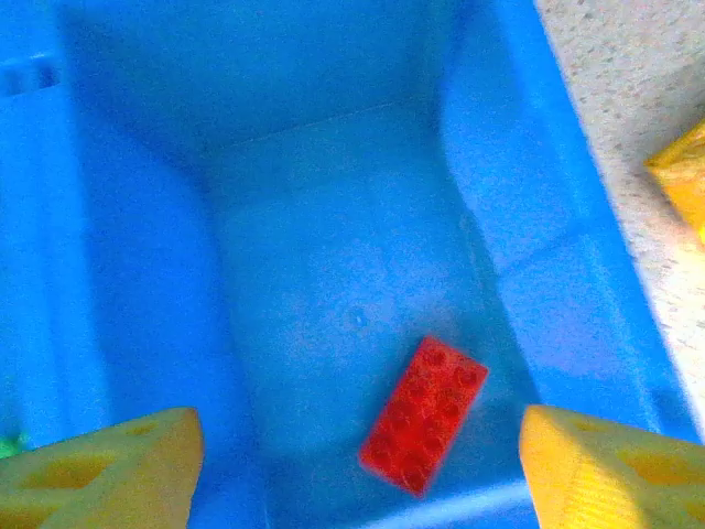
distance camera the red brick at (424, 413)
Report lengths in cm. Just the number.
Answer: 18.8
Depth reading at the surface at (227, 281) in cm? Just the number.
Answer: 22.2
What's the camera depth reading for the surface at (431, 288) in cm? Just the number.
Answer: 21.8
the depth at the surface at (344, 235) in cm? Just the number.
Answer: 22.5
